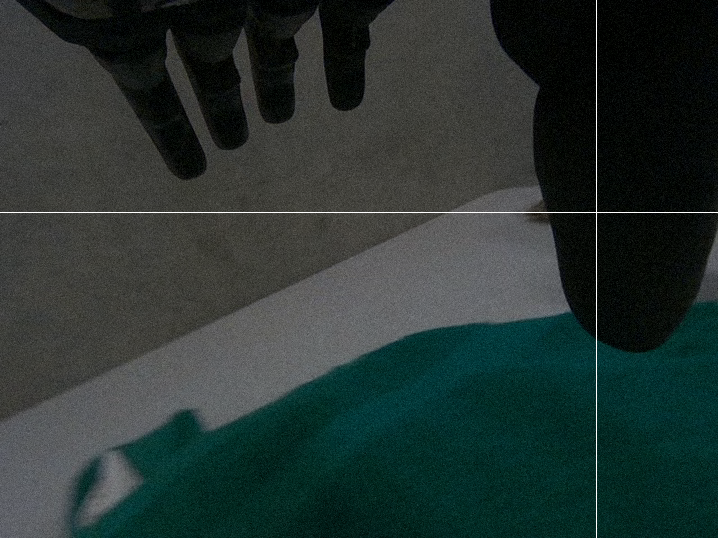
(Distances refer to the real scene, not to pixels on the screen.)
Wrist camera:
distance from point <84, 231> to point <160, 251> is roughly 92 millimeters
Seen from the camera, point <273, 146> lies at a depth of 672 millimeters.
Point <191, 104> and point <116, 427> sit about 419 millimeters from each other.
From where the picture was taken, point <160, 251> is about 598 millimeters away.
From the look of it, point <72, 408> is 492 millimeters from the camera.
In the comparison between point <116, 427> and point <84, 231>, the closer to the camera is point <116, 427>.
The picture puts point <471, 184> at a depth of 923 millimeters.
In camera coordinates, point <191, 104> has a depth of 598 millimeters.
